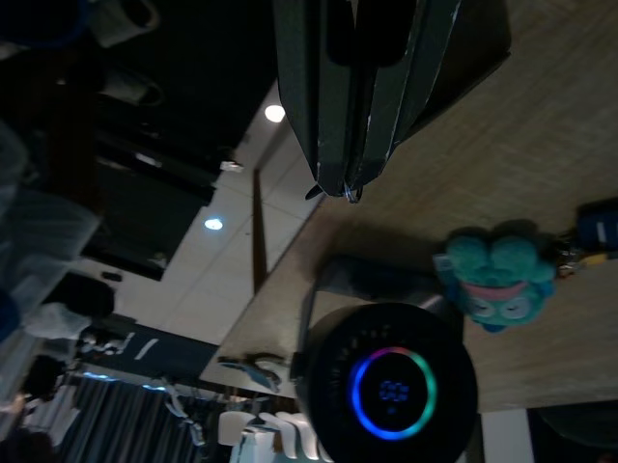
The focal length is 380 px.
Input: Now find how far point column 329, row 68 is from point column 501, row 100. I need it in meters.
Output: 0.17 meters.
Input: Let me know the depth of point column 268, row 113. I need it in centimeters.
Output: 108 centimeters.
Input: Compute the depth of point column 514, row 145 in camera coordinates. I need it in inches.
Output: 9 inches.
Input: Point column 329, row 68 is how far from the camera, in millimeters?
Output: 67 millimeters.
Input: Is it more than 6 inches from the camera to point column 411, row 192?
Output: Yes.
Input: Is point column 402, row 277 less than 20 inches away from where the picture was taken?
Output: Yes.
